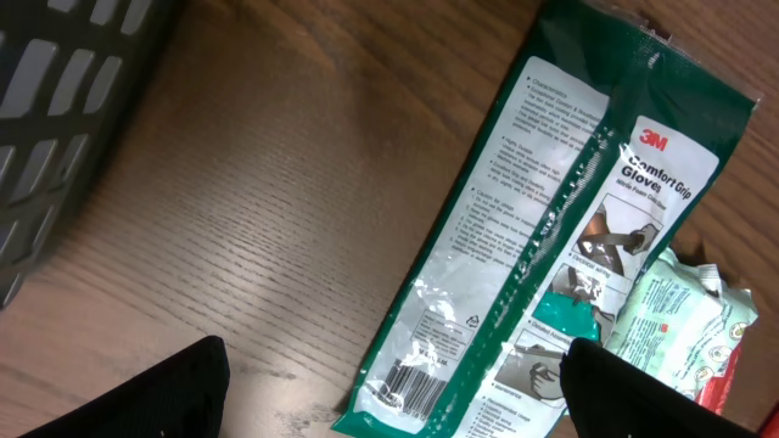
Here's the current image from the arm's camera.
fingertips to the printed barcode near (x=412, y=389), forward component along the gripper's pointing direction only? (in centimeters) 10.7 cm.
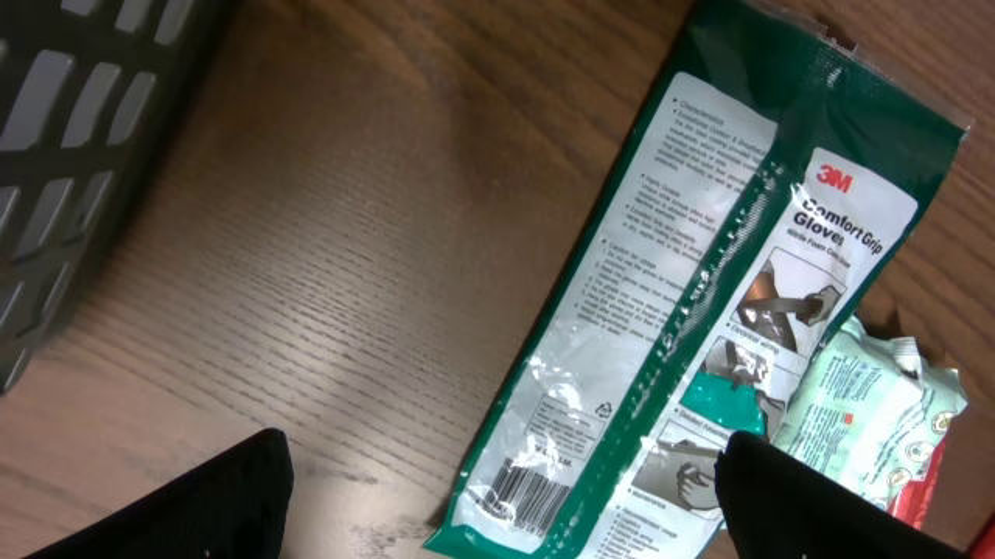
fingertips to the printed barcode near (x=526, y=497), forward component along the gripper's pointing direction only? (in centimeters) 10.7 cm.
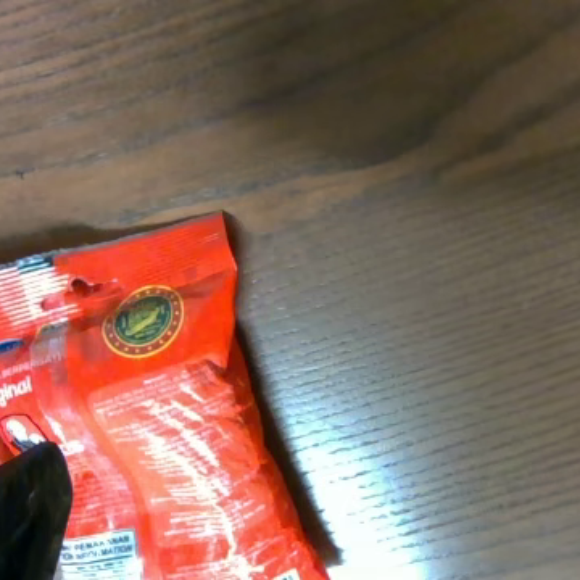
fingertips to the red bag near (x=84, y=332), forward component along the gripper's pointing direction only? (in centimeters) 8.6 cm.
